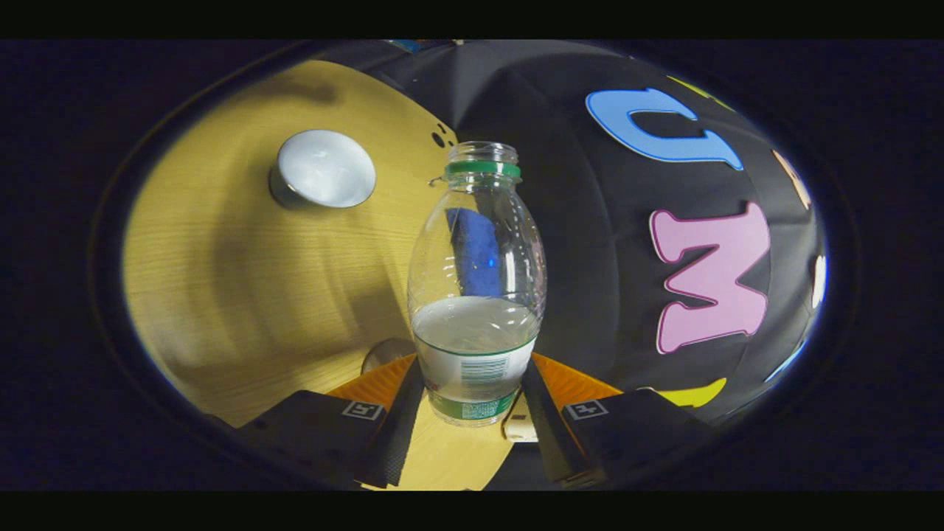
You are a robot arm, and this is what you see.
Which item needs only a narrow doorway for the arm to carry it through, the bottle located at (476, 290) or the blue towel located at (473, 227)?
the blue towel
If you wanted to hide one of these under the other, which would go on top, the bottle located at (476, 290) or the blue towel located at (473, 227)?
the bottle
